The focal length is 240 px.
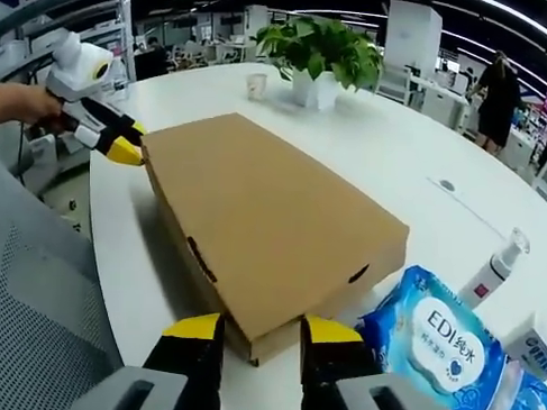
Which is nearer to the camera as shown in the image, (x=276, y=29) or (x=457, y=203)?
(x=457, y=203)

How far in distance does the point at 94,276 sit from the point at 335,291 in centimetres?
28.6

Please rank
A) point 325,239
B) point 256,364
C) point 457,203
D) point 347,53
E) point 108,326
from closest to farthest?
point 325,239
point 256,364
point 108,326
point 457,203
point 347,53

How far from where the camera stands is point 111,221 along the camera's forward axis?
28.4 centimetres

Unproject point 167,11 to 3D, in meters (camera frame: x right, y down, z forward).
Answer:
(-2.699, -5.143, 4.240)

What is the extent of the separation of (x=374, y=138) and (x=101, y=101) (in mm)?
584

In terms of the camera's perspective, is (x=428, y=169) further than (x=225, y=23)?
No

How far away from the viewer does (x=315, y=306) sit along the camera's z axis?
0.114m

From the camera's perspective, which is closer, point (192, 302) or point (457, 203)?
point (192, 302)

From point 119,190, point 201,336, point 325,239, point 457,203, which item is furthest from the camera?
point 457,203

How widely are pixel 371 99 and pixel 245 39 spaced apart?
5.736m

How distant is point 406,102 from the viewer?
2.542 metres

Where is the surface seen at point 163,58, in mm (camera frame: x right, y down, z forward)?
(-1290, -1758, 2221)

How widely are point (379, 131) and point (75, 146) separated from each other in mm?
2526

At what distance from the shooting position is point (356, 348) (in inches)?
2.95

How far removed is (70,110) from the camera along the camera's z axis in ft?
0.595

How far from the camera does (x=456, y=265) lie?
0.256 metres

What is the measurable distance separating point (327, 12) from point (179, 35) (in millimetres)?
4063

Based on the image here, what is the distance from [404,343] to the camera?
0.505 feet

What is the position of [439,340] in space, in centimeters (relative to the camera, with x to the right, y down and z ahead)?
(15.2, 12.1, 14.8)

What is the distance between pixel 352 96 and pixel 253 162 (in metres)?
0.891

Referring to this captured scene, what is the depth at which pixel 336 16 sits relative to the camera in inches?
186.33

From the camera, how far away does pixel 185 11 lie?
445.1 cm
